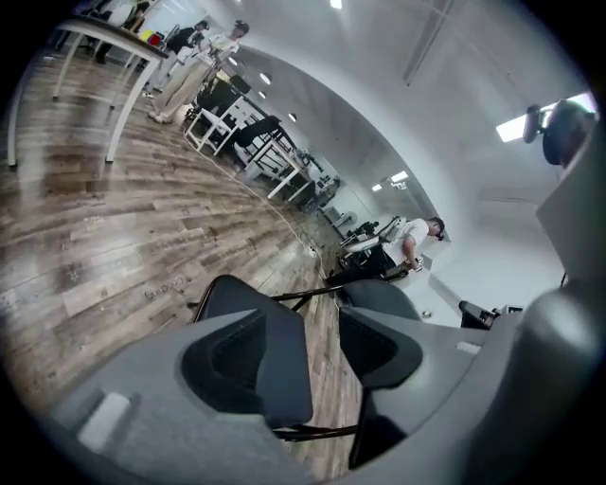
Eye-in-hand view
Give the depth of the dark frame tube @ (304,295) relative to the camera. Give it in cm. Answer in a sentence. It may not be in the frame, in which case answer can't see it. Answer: The z-distance from the camera to the dark frame tube @ (304,295) is 53.9 cm.
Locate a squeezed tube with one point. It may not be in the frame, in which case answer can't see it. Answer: can't see it
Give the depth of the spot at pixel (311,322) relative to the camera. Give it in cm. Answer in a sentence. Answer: The scene depth at the spot at pixel (311,322) is 121.6 cm.
